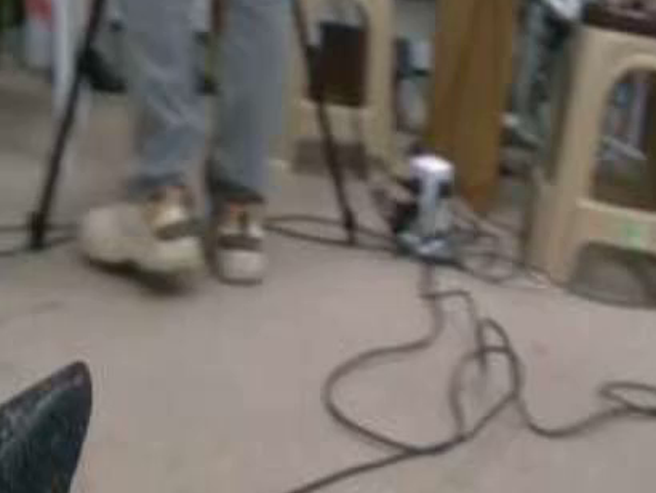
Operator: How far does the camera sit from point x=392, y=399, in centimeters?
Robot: 115 cm
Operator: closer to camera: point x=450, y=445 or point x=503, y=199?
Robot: Point x=450, y=445
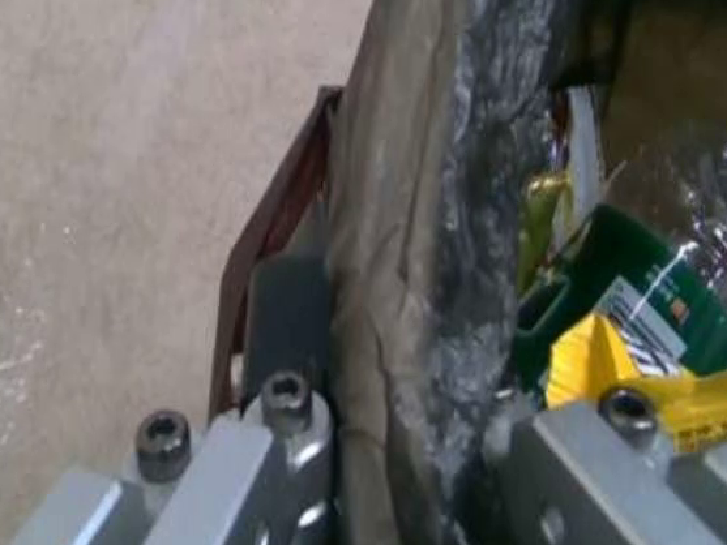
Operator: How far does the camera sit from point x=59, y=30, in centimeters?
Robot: 57 cm
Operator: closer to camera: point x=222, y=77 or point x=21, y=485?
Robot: Point x=21, y=485
